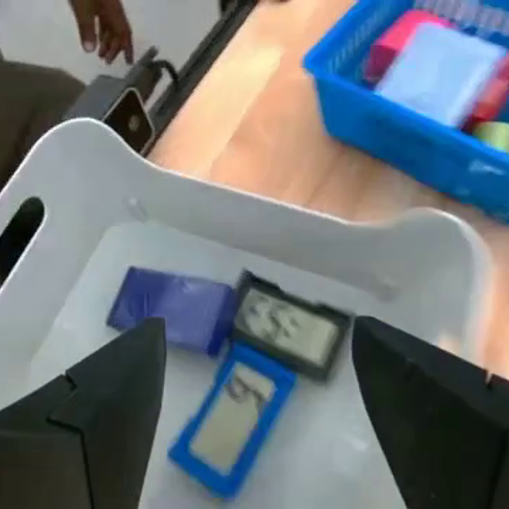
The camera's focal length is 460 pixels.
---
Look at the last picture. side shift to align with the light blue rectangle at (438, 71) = Right 102 mm.
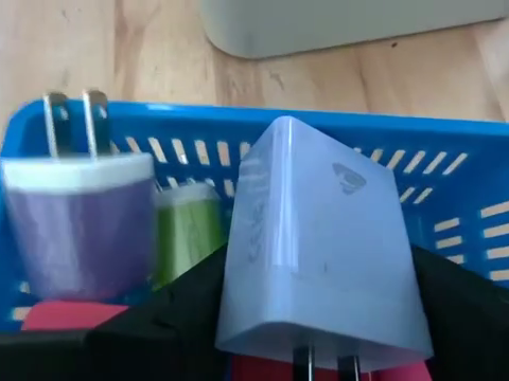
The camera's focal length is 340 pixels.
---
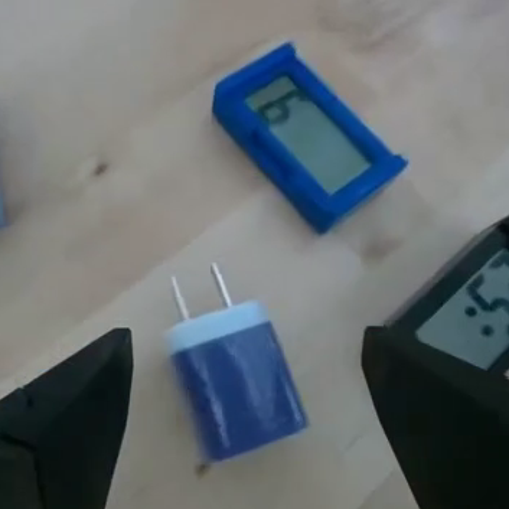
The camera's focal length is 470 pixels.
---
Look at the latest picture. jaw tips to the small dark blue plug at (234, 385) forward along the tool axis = 9 mm.
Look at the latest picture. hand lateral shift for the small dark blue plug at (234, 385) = Left 2 mm.
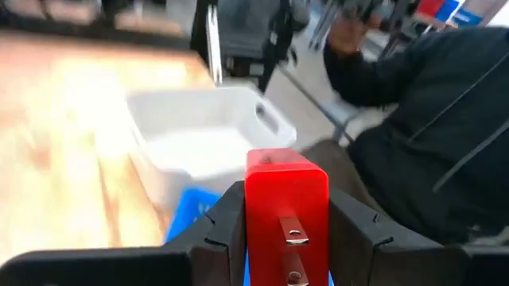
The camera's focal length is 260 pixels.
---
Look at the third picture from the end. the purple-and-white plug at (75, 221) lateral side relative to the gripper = Left.
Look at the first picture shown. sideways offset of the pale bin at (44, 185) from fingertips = Left 92 mm.
